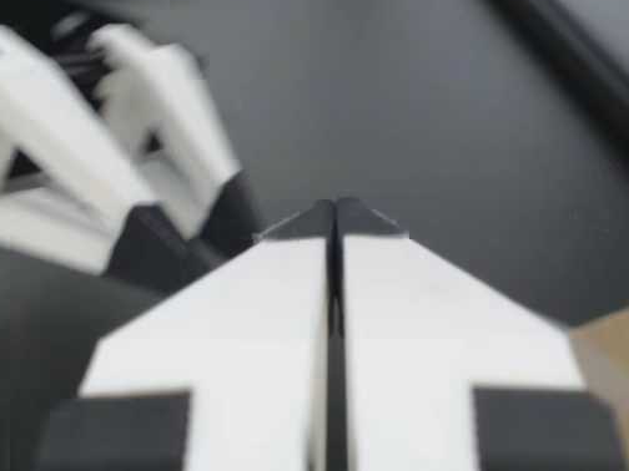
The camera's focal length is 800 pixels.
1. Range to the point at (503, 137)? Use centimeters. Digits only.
47
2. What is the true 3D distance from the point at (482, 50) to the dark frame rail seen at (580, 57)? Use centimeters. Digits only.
6
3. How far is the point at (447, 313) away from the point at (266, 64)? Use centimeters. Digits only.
45
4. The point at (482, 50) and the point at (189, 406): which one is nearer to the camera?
point at (189, 406)
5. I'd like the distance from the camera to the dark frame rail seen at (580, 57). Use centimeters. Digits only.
50
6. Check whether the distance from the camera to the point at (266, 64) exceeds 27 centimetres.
yes
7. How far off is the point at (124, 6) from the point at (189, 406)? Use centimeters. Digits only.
51
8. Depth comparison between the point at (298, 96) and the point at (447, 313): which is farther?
point at (298, 96)
